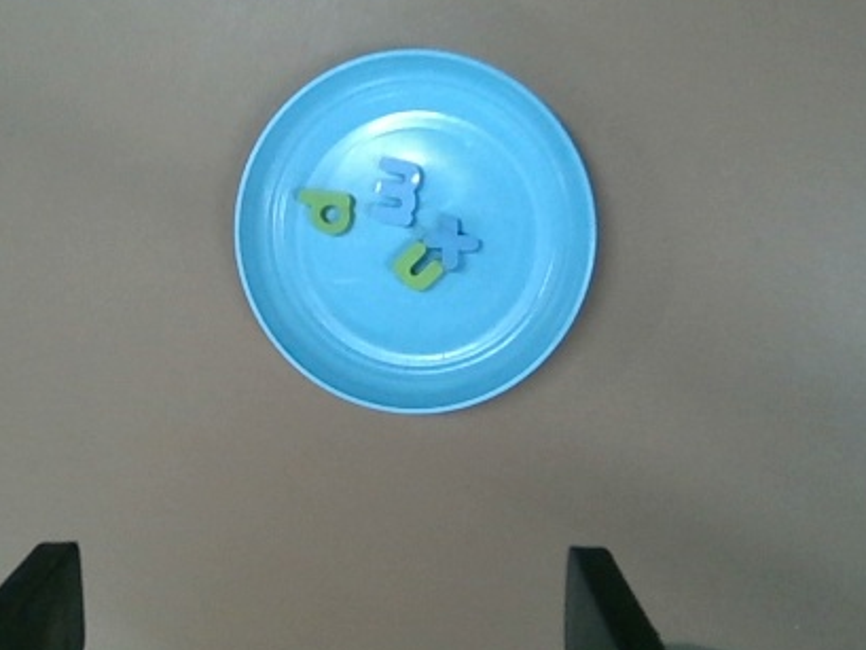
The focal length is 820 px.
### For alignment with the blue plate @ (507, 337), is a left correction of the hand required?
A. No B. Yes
A

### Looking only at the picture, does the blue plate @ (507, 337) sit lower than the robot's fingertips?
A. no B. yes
A

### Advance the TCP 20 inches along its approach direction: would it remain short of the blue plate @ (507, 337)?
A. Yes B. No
B

